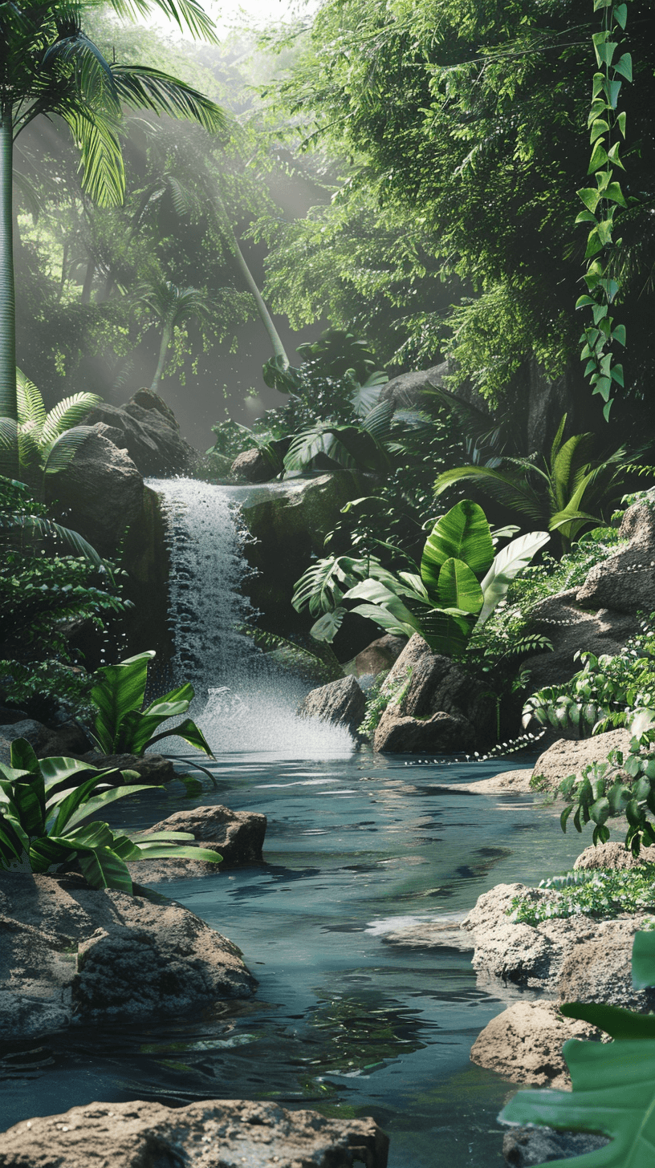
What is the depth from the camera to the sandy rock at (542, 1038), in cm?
214.8
